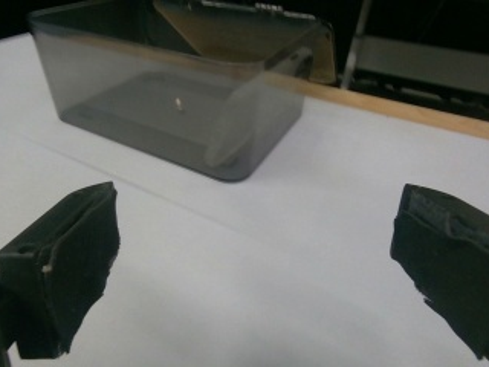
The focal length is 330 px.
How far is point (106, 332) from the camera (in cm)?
17.4
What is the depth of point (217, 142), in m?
0.251
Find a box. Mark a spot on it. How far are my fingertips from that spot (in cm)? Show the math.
Where the fingertips would meet: pixel (247, 202), depth: about 11.2 cm
Box: pixel (164, 68), depth: about 23.7 cm
Ahead = object depth - fingertip depth = 23.7 - 11.2 = 12.5 cm
Right of the fingertips: about -4.9 cm
Down from the fingertips: about -8.9 cm
Straight-line distance = sqrt(ahead^2 + right^2 + down^2) = sqrt(12.5^2 + (-4.9)^2 + (-8.9)^2) = 16.1 cm
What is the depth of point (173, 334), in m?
0.174
